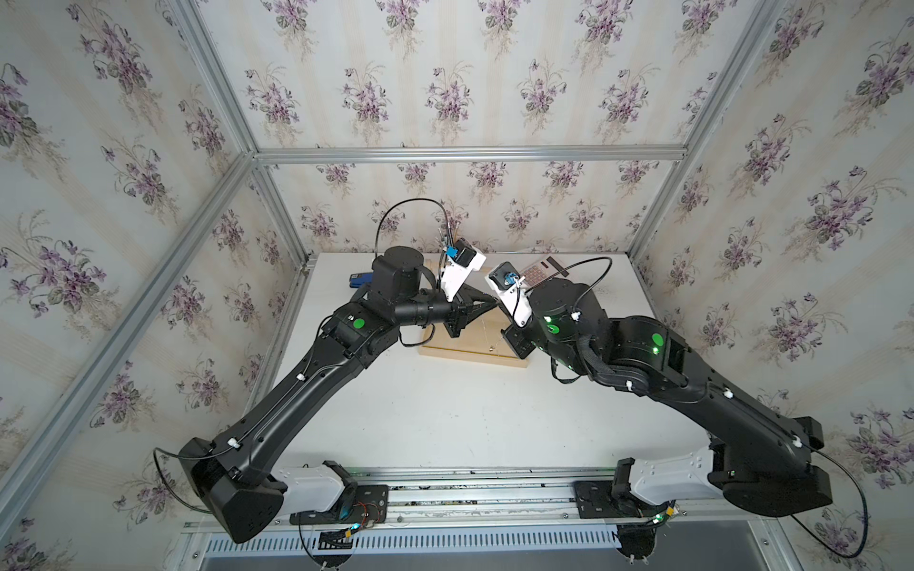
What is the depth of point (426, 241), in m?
1.23
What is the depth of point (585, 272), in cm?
114.0
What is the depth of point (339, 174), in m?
1.03
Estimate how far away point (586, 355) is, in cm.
40.3
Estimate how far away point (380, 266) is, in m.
0.47
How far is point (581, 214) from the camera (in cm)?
116.8
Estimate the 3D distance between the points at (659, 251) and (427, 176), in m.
0.80
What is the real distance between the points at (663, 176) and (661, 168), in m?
0.03
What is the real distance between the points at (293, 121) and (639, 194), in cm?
102.5
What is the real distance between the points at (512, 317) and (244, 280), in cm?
79.1
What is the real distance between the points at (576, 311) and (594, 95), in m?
0.76
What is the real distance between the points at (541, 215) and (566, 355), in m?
0.82
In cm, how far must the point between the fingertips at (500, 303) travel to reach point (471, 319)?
5.8
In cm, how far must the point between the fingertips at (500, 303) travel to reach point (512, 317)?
8.5
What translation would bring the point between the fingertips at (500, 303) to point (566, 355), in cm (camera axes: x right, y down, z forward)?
6.2, 5.6, -17.4
